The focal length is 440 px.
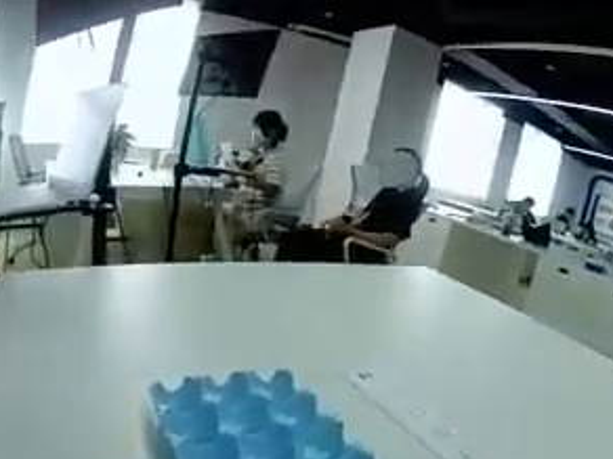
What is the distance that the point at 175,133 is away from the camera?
13.903 ft

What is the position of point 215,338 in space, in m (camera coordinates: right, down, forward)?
(-0.118, 0.134, 0.545)

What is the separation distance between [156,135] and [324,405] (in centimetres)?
419.2

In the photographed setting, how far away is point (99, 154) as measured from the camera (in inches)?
31.74

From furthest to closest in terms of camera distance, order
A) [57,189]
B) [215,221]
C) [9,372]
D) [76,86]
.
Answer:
[76,86] > [215,221] > [57,189] > [9,372]

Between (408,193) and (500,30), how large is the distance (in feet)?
8.314

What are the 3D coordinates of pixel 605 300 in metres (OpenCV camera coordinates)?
(1.659, 0.309, 2.048)

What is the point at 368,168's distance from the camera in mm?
3866

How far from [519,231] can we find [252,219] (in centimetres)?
189.8

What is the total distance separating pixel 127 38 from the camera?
916 mm

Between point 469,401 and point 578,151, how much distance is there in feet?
22.134

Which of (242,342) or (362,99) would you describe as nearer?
(242,342)

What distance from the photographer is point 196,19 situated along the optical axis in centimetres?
422.8

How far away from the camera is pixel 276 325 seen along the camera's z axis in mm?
618

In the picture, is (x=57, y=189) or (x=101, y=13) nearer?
(x=101, y=13)

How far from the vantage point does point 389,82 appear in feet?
13.904

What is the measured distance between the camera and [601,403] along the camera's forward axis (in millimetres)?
515

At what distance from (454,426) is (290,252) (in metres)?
2.079

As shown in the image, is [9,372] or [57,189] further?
[57,189]

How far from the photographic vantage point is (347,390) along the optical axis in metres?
0.462

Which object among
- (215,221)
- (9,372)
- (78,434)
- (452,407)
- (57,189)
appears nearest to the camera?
(78,434)

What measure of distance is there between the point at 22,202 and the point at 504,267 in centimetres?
317.6

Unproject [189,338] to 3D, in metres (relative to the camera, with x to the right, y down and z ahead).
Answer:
(-0.149, 0.131, 0.533)
